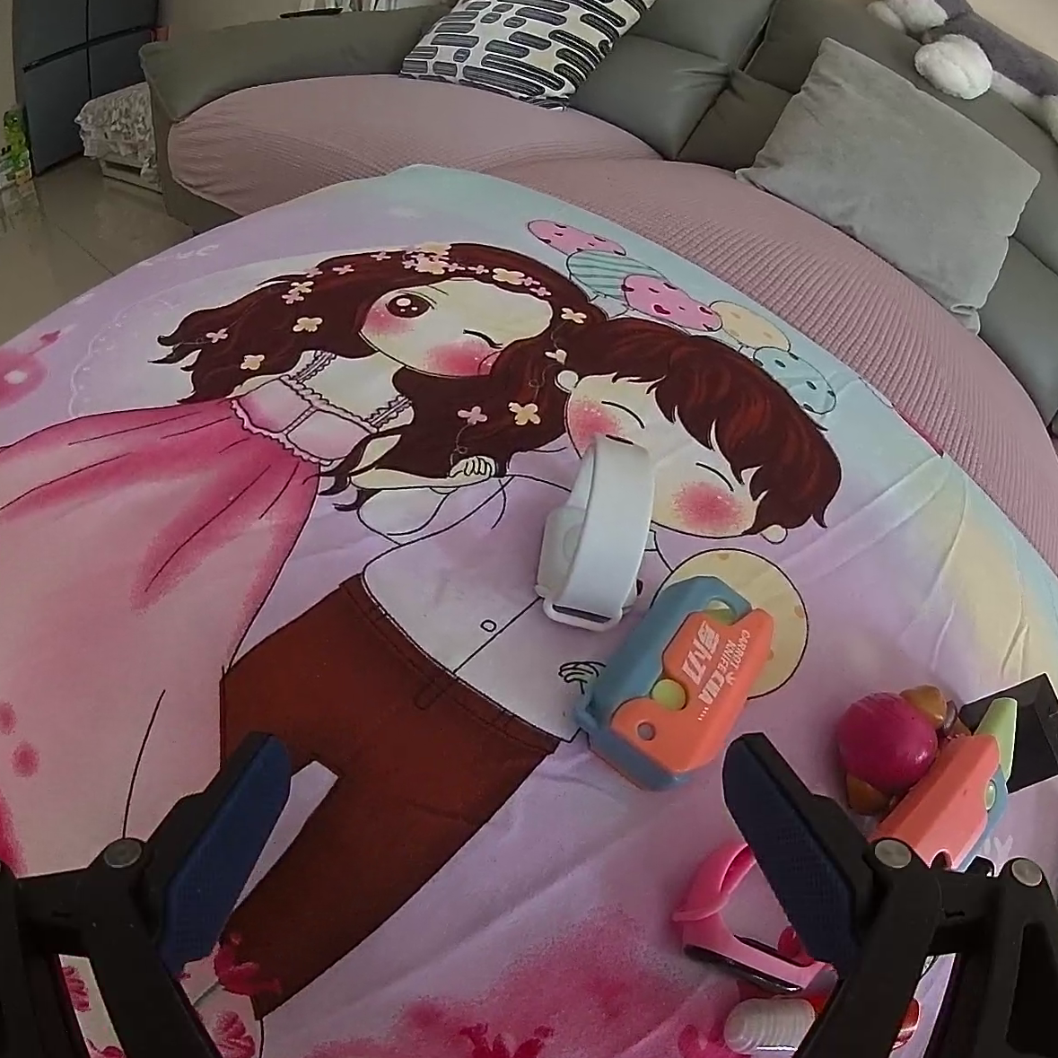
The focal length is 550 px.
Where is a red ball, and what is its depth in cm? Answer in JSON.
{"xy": [887, 738], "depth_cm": 14.1}
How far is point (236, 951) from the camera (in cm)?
10.7
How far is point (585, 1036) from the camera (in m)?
0.11
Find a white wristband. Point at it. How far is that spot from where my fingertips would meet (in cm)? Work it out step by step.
Where the fingertips would meet: pixel (501, 729), depth ≈ 13.1 cm
White wristband: pixel (595, 532), depth ≈ 15.1 cm
Ahead = object depth - fingertip depth = 15.1 - 13.1 = 2.0 cm
Right of the fingertips ≈ 2.6 cm
Down from the fingertips ≈ -4.9 cm
Distance = √(ahead² + right² + down²) = √(2.0² + 2.6² + (-4.9)²) = 5.9 cm
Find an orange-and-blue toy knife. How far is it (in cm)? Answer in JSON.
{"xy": [675, 686], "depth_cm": 15.0}
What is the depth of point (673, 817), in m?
0.15
